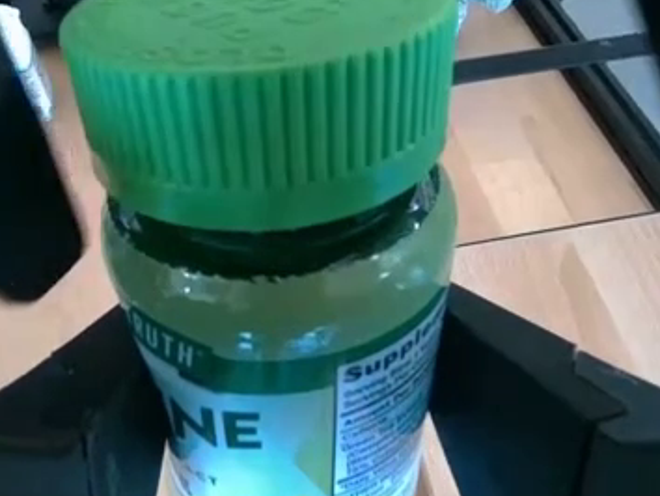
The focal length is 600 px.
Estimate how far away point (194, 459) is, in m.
0.082
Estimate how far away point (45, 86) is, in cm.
47.9
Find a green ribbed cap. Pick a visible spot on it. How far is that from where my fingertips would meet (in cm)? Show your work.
Where the fingertips would meet: at (306, 301), depth ≈ 10.9 cm
Green ribbed cap: at (260, 60), depth ≈ 5.4 cm
Forward = object depth - fingertip depth = 5.4 - 10.9 = -5.5 cm
Right of the fingertips ≈ -0.9 cm
Down from the fingertips ≈ -3.1 cm
Total distance = √(forward² + right² + down²) = √((-5.5)² + (-0.9)² + (-3.1)²) = 6.4 cm
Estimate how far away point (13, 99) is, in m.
0.069
